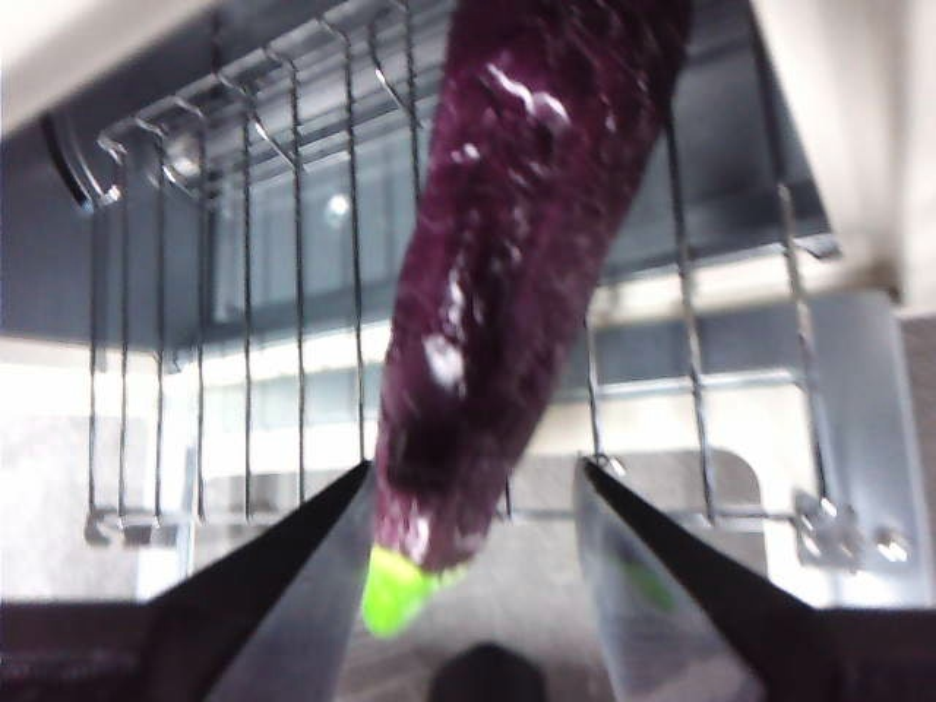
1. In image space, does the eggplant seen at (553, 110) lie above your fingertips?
yes
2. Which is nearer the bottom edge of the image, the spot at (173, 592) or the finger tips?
the spot at (173, 592)
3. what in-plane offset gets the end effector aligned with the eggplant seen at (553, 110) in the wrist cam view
13 millimeters right; 70 millimeters up
